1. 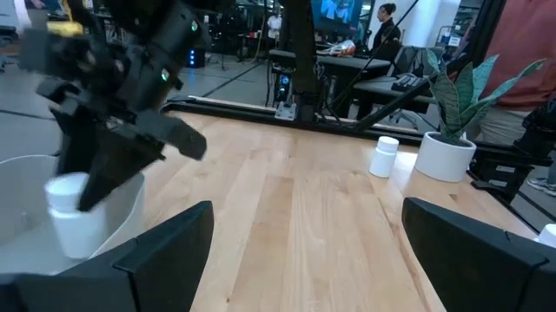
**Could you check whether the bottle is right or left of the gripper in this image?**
Left

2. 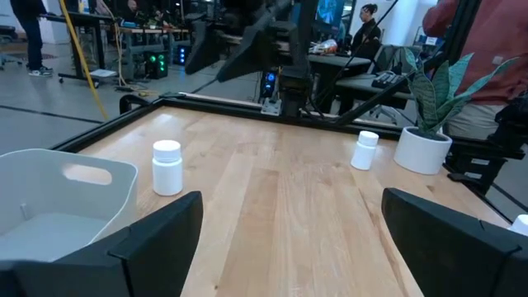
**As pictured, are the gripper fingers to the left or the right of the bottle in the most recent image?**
Right

